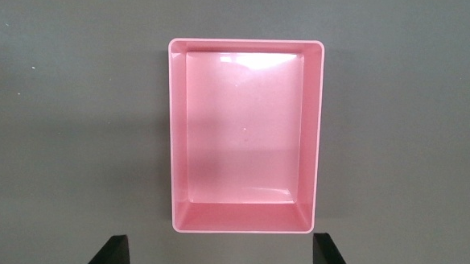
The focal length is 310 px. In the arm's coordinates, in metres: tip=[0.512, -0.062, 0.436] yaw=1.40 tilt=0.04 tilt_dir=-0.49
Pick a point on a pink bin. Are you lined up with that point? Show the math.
Pink bin: pixel (245, 96)
Spot straight below the gripper: (236, 121)
Gap right in the image: about 0.017 m
Gap up in the image: about 0.047 m
Image right, in the arm's axes = (cos(yaw), sin(yaw)) = (cos(1.40), sin(1.40)) = (0.170, 0.985)
Image up, in the arm's axes = (-sin(yaw), cos(yaw)) = (-0.985, 0.170)
Move = gap right * image right + gap up * image up = 0.017 * (0.170, 0.985) + 0.047 * (-0.985, 0.170) = (-0.043, 0.025) m
Goal = tip + move = (0.512, -0.062) + (-0.043, 0.025) = (0.469, -0.037) m
Length of the move = sqrt((-0.043)^2 + 0.025^2) = 0.050 m
Lined up (within 0.02 m)? 0.050 >= 0.02, so no
